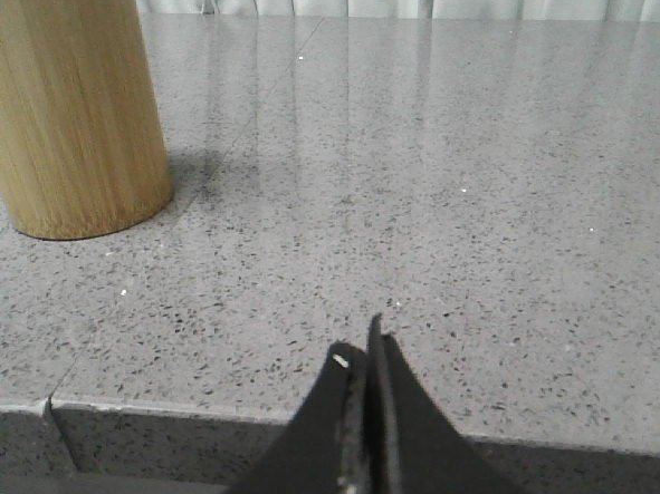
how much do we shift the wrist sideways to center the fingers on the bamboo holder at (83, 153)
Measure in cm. 12.5 cm left, roughly.
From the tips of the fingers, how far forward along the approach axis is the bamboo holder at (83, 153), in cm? About 14.6 cm.
